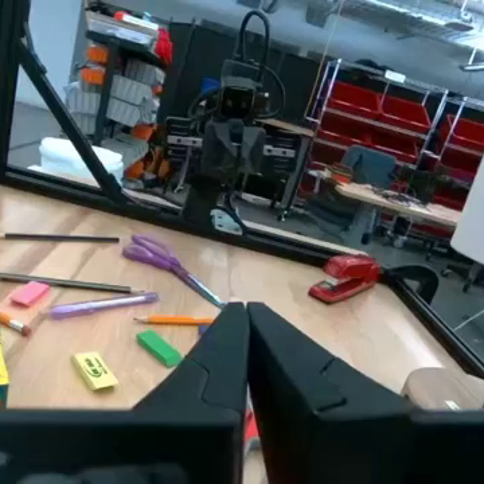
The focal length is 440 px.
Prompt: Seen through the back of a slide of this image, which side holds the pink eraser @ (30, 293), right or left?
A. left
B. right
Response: B

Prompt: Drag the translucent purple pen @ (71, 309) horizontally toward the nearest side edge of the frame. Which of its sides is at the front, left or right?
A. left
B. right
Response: A

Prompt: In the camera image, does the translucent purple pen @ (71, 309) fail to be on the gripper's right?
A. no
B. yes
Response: B

